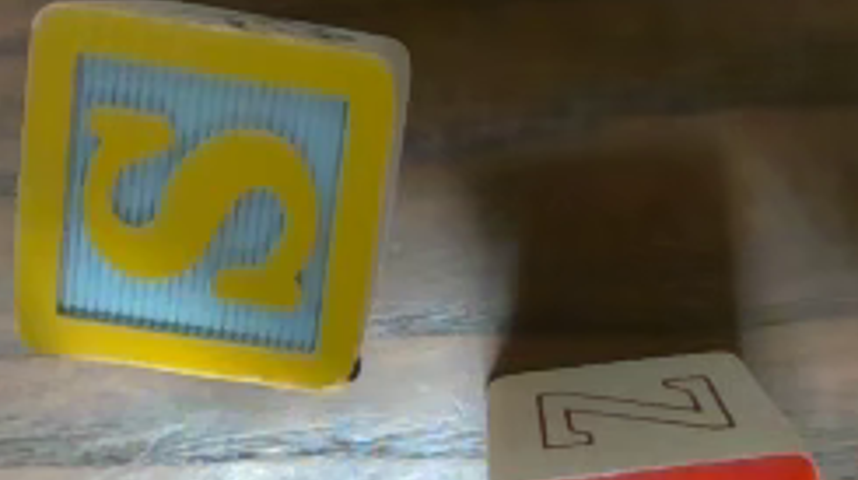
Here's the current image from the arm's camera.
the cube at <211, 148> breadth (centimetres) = 3.1
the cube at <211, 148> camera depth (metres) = 0.095
